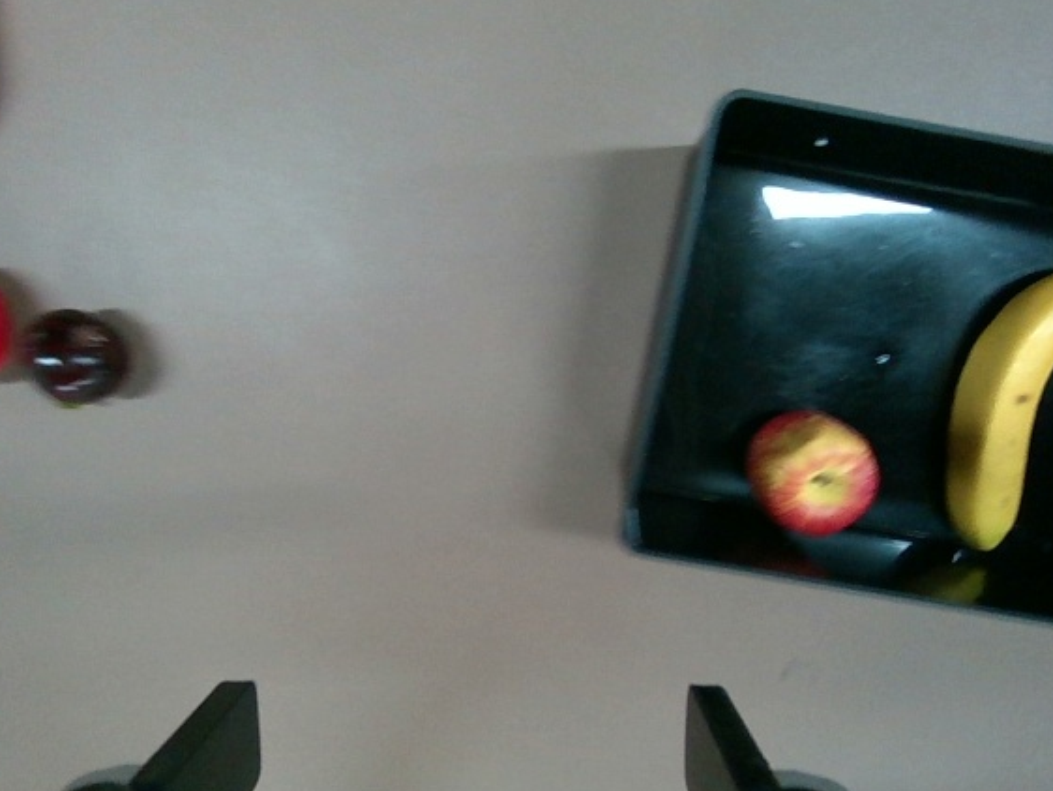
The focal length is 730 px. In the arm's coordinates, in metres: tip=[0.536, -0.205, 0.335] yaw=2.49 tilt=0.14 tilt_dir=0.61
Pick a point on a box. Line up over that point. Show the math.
Box: pixel (679, 368)
Going straight down, the gripper lands at: (523, 429)
Error right in the picture ≈ 0.102 m
Error up in the picture ≈ 0.041 m
Picture right, in the arm's axes = (cos(yaw), sin(yaw)) = (cos(2.49), sin(2.49)) = (-0.795, 0.606)
Picture up, in the arm's axes = (-sin(yaw), cos(yaw)) = (-0.606, -0.795)
Move = error right × picture right + error up × picture up = 0.102 × (-0.795, 0.606) + 0.041 × (-0.606, -0.795) = (-0.106, 0.029) m
New position = tip + move = (0.536, -0.205) + (-0.106, 0.029) = (0.430, -0.176) m
Distance to move = √((-0.106)² + 0.029²) = 0.110 m
Lined up before the move (within 0.02 m)? 0.110 ≥ 0.02, so no
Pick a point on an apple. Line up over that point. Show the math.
Apple: pixel (814, 475)
Going straight down, the gripper lands at: (523, 429)
Error right in the picture ≈ 0.172 m
Error up in the picture ≈ -0.014 m
Picture right, in the arm's axes = (cos(yaw), sin(yaw)) = (cos(2.49), sin(2.49)) = (-0.795, 0.606)
Picture up, in the arm's axes = (-sin(yaw), cos(yaw)) = (-0.606, -0.795)
Move = error right × picture right + error up × picture up = 0.172 × (-0.795, 0.606) + (-0.014) × (-0.606, -0.795) = (-0.128, 0.115) m
New position = tip + move = (0.536, -0.205) + (-0.128, 0.115) = (0.408, -0.090) m
Distance to move = √((-0.128)² + 0.115²) = 0.172 m
Lined up before the move (within 0.02 m)? 0.172 ≥ 0.02, so no
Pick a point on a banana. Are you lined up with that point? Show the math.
Banana: pixel (1008, 402)
Going straight down, the gripper lands at: (523, 429)
Error right in the picture ≈ 0.291 m
Error up in the picture ≈ 0.024 m
Picture right, in the arm's axes = (cos(yaw), sin(yaw)) = (cos(2.49), sin(2.49)) = (-0.795, 0.606)
Picture up, in the arm's axes = (-sin(yaw), cos(yaw)) = (-0.606, -0.795)
Move = error right × picture right + error up × picture up = 0.291 × (-0.795, 0.606) + 0.024 × (-0.606, -0.795) = (-0.246, 0.157) m
New position = tip + move = (0.536, -0.205) + (-0.246, 0.157) = (0.290, -0.048) m
Distance to move = √((-0.246)² + 0.157²) = 0.292 m
Lined up (within 0.02 m)? 0.292 ≥ 0.02, so no
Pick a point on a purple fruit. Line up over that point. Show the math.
Purple fruit: pixel (74, 357)
Going straight down, the gripper lands at: (523, 429)
Error right in the picture ≈ -0.272 m
Error up in the picture ≈ 0.059 m
Picture right, in the arm's axes = (cos(yaw), sin(yaw)) = (cos(2.49), sin(2.49)) = (-0.795, 0.606)
Picture up, in the arm's axes = (-sin(yaw), cos(yaw)) = (-0.606, -0.795)
Move = error right × picture right + error up × picture up = -0.272 × (-0.795, 0.606) + 0.059 × (-0.606, -0.795) = (0.180, -0.212) m
New position = tip + move = (0.536, -0.205) + (0.180, -0.212) = (0.716, -0.417) m
Distance to move = √(0.180² + (-0.212)²) = 0.278 m
Lined up before the move (within 0.02 m)? 0.278 ≥ 0.02, so no
